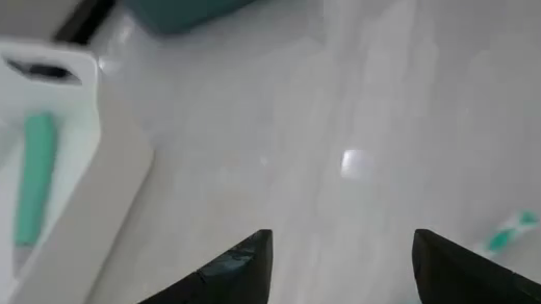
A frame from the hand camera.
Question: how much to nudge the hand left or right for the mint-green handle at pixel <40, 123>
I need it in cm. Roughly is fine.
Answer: left by 22

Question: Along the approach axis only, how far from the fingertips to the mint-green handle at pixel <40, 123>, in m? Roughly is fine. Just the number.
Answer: 0.16

